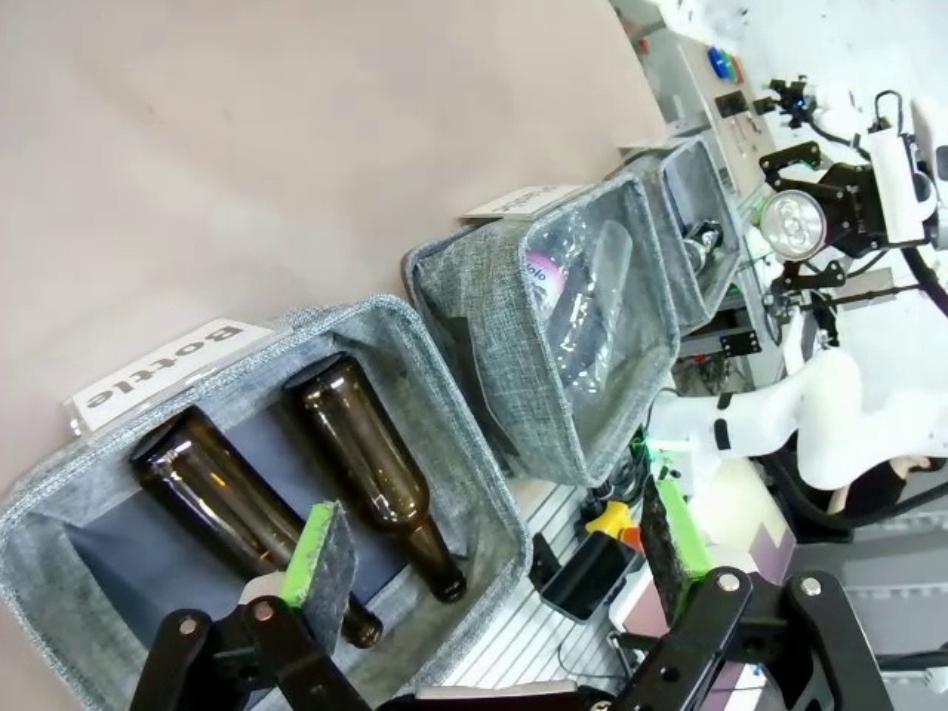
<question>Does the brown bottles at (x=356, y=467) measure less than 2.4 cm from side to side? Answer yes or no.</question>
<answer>No</answer>
